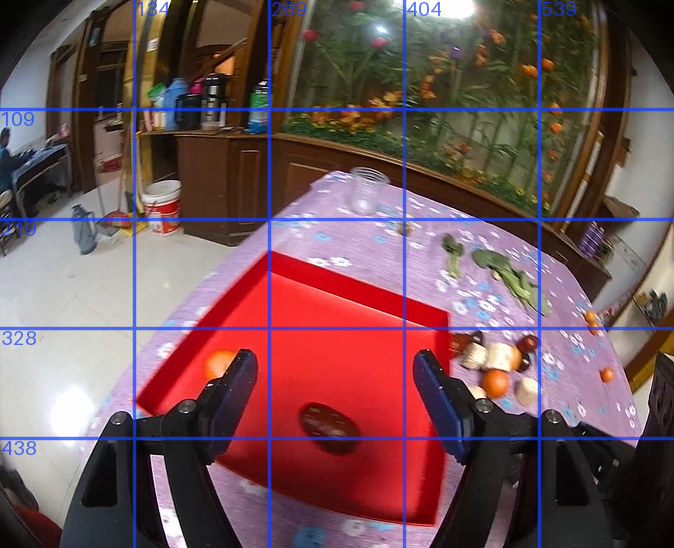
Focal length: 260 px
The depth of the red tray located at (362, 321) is 0.295m.
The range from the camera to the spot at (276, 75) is 1.041m.
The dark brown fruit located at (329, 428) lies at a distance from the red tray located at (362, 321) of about 0.145m.
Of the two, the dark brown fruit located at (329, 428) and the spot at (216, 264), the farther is the spot at (216, 264).
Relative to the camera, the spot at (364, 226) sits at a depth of 0.485m.
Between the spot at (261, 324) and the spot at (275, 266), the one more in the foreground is the spot at (261, 324).
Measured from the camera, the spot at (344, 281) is 0.308m away.
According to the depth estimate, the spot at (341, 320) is 0.289m from the camera.
